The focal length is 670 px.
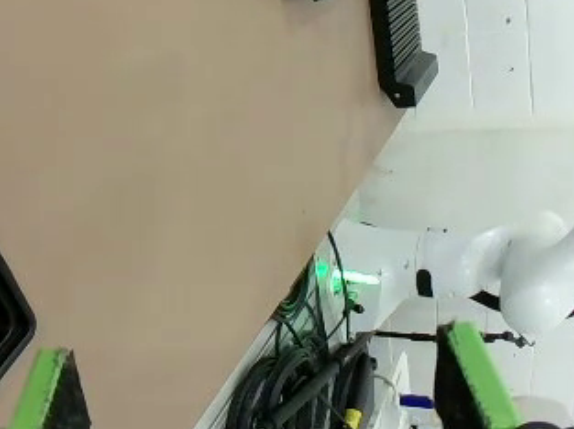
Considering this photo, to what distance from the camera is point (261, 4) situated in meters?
0.523

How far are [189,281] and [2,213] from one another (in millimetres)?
174

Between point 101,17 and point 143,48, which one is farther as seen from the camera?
point 143,48

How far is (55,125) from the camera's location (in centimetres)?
31.7

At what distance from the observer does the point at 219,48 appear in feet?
1.525

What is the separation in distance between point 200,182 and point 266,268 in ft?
0.432

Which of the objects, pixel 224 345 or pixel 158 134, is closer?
pixel 158 134

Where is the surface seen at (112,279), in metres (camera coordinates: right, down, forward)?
(-0.098, 0.038, 0.365)

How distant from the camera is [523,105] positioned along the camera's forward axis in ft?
6.497

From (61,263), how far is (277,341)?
63.4 cm

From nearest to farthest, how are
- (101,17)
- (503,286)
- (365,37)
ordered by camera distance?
(101,17)
(365,37)
(503,286)

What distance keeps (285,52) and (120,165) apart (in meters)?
0.248

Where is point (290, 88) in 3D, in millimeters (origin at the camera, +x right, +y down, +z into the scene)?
(3, -111, 582)

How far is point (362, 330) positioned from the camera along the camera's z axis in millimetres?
1145

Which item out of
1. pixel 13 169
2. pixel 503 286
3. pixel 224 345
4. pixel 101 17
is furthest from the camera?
pixel 503 286

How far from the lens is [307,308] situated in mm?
1013

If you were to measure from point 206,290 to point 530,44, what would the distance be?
5.688ft

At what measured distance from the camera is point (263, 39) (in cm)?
52.6

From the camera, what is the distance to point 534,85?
1.940m

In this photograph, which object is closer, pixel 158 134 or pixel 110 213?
pixel 110 213

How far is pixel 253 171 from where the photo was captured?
0.523 m

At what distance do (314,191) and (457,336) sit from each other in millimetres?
514

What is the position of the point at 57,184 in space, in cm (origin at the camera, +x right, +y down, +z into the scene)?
(-11.6, -1.4, 32.1)
